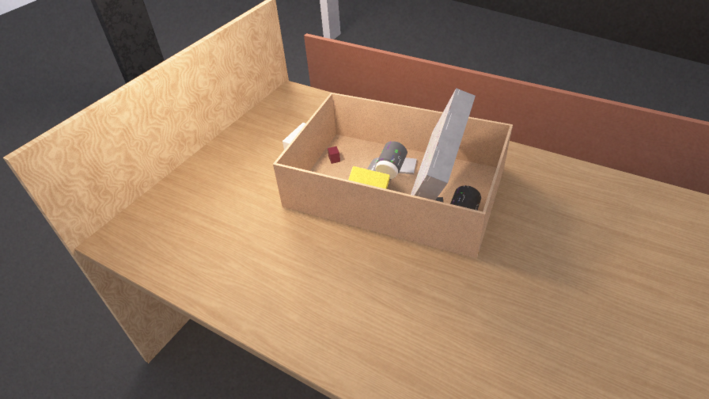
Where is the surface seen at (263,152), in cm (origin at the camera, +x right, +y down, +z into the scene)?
(-32.0, -16.5, 171.5)

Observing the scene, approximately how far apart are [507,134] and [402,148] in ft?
1.016

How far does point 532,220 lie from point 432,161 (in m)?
0.407

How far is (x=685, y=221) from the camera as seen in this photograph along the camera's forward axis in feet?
4.527

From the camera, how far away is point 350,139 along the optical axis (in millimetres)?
1736

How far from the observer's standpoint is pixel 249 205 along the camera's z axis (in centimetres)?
152.3

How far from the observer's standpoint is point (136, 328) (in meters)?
1.759

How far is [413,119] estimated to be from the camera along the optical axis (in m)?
1.590

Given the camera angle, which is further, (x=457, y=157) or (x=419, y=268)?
(x=457, y=157)

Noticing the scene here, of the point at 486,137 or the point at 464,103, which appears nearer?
the point at 464,103

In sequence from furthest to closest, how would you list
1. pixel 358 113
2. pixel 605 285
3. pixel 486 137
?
pixel 358 113
pixel 486 137
pixel 605 285

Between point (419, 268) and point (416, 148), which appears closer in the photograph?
point (419, 268)

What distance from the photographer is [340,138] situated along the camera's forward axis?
174.3 centimetres

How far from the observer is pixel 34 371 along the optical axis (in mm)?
1875

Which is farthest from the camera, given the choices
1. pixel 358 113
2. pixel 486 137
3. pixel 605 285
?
pixel 358 113

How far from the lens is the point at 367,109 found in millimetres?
1635

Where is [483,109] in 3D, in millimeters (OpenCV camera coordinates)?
(495, -344, 1876)

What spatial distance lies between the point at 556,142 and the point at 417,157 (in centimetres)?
56.2

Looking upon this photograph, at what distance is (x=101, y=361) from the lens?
189.2 centimetres

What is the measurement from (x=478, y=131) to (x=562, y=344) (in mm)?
680

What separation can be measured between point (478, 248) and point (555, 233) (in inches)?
9.86

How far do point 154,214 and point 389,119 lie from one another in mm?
806

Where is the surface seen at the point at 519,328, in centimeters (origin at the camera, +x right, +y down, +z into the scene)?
(39.2, 30.6, 116.5)
